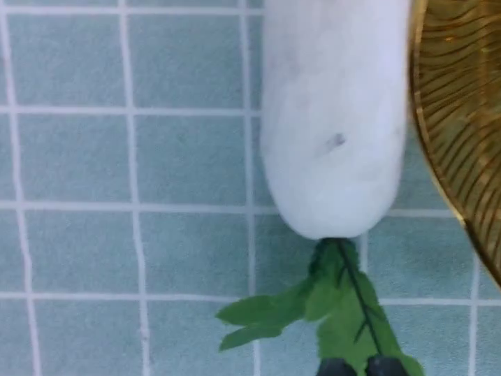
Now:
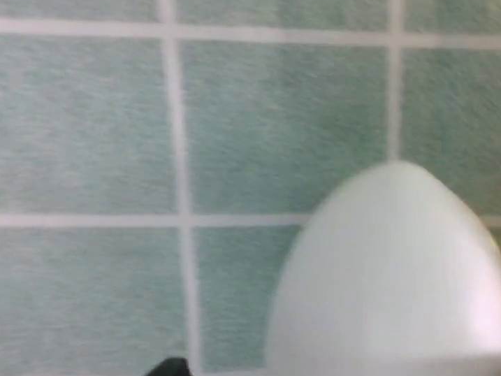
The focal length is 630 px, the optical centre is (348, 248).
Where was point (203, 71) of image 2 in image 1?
out of view
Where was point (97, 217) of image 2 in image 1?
[200, 10]
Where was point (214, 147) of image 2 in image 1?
out of view
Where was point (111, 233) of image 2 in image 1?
[207, 20]
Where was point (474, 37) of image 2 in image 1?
out of view
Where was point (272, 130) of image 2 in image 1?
out of view
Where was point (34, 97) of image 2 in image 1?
out of view
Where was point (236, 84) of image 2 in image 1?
out of view
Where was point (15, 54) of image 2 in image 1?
out of view
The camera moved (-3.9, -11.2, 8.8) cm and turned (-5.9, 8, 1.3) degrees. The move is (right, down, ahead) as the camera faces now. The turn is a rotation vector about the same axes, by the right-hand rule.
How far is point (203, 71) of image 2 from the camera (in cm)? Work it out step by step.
Match in image 1: out of view, so can't triangulate
Depth by eye ~ 13.8 cm
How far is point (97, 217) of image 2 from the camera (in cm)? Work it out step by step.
Match in image 1: (200, 10)
Lens distortion: small
Corrected for the turn = (200, 10) rotated by (5.9, -8, -1.3) degrees = (87, -76)
Parallax in y = -76 - 217 = -293 px
Pixels from centre = -76 - 248 = -324 px
Depth = (focal length * move down - pixels from centre * move ahead) / parallax = (630 * (-11.2) - (-324) * 8.8) / (-293) = (-7056 - (-2851.2)) / (-293) = -4204.8 / (-293) = 14.4 cm
